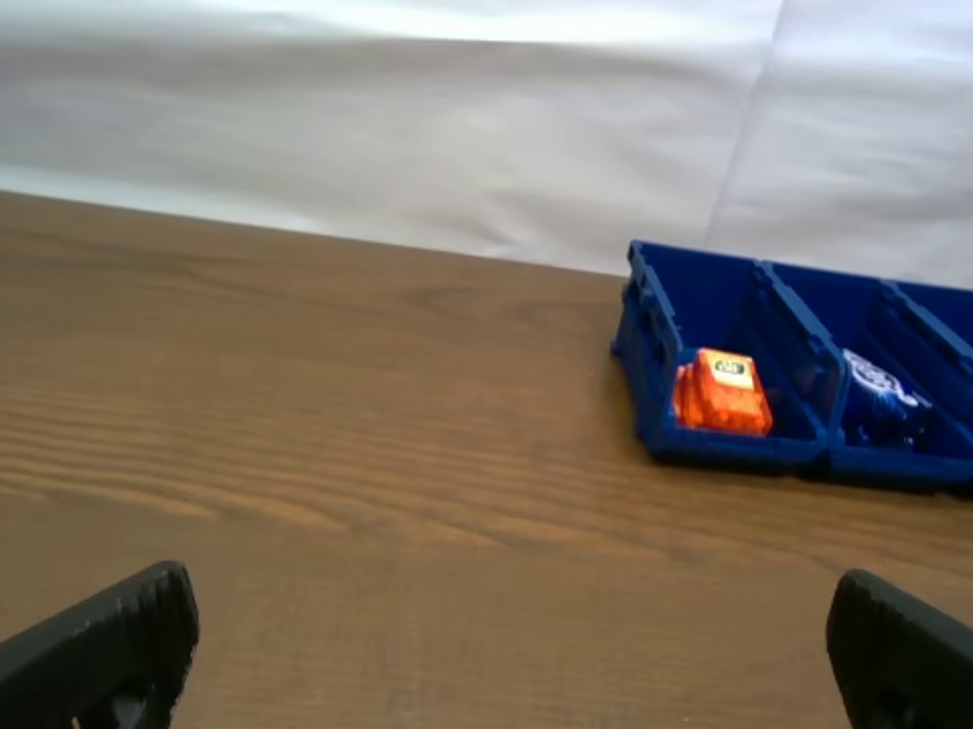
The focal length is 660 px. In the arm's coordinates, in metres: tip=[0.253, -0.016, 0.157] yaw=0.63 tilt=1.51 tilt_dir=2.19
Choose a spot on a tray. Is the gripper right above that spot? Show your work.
Tray: pixel (969, 381)
Spot straight below the gripper: below the image
Offset right in the image ≈ 0.281 m
Offset up in the image ≈ 0.285 m
Image right, in the arm's axes = (cos(yaw), sin(yaw)) = (cos(0.63), sin(0.63)) = (0.808, 0.589)
Image up, in the arm's axes = (-sin(yaw), cos(yaw)) = (-0.589, 0.808)
Move = offset right × image right + offset up × image up = 0.281 × (0.808, 0.589) + 0.285 × (-0.589, 0.808) = (0.059, 0.396) m
New position = tip + move = (0.253, -0.016) + (0.059, 0.396) = (0.312, 0.380) m
Length of the move = √(0.059² + 0.396²) = 0.400 m
Lined up (within 0.02 m)? 0.400 ≥ 0.02, so no
